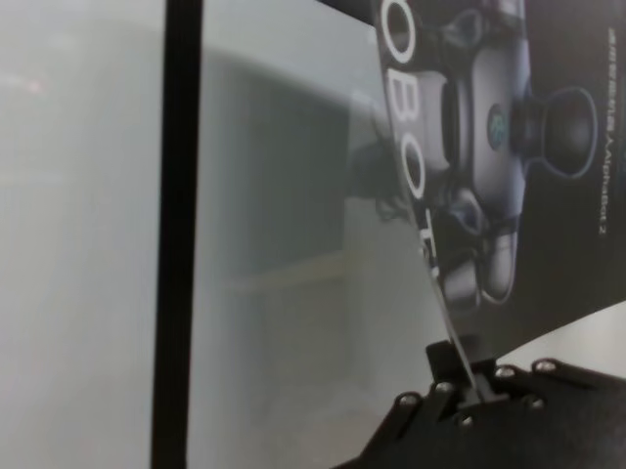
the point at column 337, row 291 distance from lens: 27.8 cm
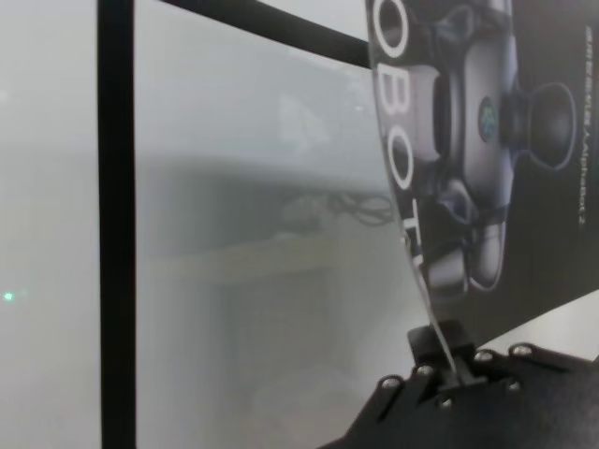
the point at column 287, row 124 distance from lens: 28.6 cm
